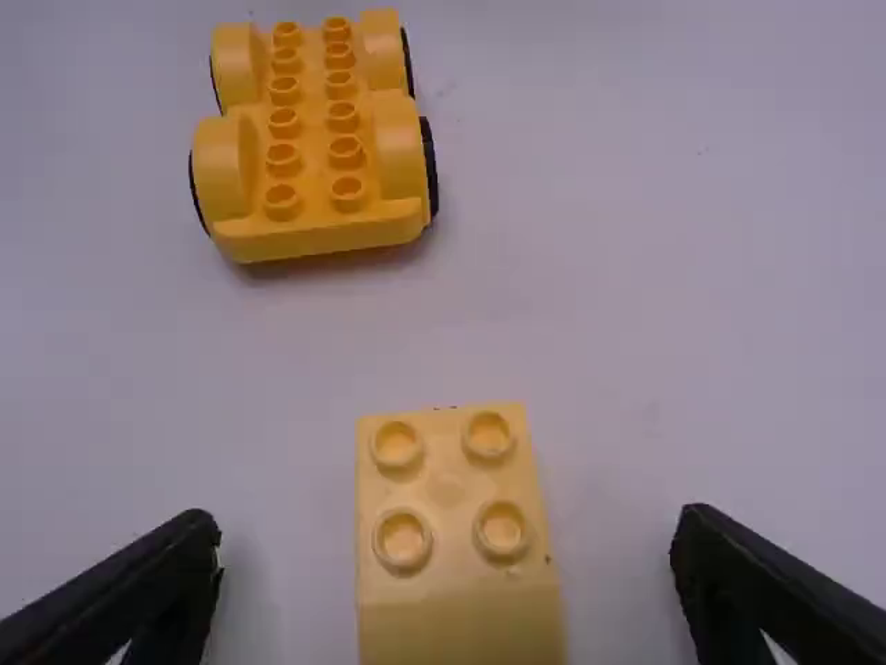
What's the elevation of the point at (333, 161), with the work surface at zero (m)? 0.025
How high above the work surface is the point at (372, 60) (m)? 0.028
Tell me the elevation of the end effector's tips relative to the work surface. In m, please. 0.016
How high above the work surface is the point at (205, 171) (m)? 0.030
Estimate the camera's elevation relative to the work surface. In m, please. 0.115
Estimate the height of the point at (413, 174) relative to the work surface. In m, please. 0.025
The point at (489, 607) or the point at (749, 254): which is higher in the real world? point at (489, 607)
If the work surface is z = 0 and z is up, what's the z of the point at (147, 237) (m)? 0.000
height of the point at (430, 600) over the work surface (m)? 0.022
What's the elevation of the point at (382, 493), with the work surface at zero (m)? 0.022
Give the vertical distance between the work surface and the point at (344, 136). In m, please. 0.026
